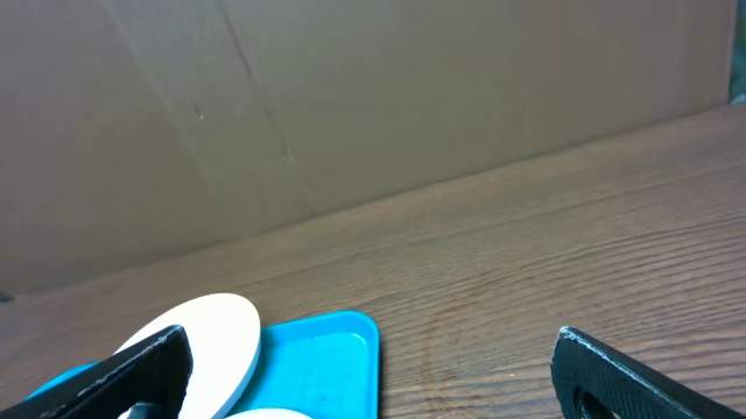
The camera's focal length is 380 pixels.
Operator question: is the white plate @ x=218, y=318 to the gripper's left in this view? Return JSON.
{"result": true}
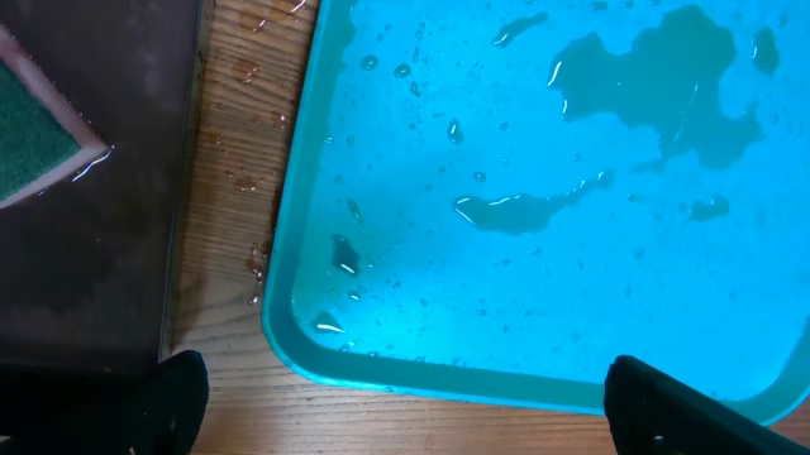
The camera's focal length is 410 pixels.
Operator question: is the green sponge @ x=38, y=145 to the gripper's left in this view? Return JSON.
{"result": true}
